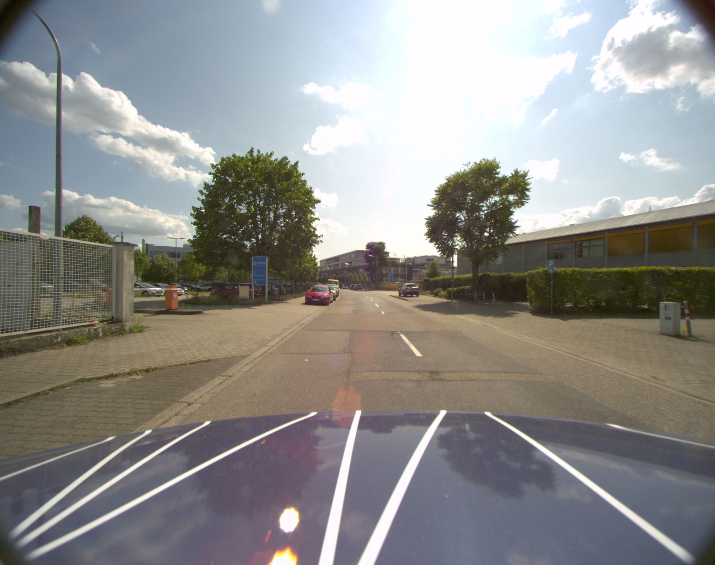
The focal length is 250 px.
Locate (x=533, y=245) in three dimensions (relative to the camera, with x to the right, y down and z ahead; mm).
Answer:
(22453, -5050, 32215)

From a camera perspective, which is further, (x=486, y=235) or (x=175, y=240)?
(x=175, y=240)

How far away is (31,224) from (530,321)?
59.9 ft

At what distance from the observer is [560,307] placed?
1187 centimetres

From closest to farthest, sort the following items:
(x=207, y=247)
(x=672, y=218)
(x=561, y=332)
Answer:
(x=561, y=332) → (x=207, y=247) → (x=672, y=218)

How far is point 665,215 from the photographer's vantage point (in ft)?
77.6

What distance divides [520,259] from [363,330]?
3265cm

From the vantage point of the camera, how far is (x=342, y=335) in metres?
8.21

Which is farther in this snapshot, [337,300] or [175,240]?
[175,240]

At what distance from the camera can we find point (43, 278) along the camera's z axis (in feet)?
16.2

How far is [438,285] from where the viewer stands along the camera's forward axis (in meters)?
32.2

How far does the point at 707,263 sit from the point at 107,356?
36.9m

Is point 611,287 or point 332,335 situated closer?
point 332,335

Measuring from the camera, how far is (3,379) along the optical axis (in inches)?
156

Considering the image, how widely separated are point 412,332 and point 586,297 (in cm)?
939

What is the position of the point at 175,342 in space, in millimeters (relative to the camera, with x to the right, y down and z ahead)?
(-4793, 1487, 6546)

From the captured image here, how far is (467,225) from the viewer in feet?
64.9

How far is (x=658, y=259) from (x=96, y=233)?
52.7m

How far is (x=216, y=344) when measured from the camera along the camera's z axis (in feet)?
21.7

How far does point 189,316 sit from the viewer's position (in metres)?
10.6

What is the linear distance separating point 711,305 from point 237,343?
21.0 m

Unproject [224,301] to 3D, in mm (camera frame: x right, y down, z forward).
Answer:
(-8968, 1075, 16719)

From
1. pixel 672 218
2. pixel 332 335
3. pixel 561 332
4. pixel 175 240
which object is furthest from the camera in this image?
pixel 175 240
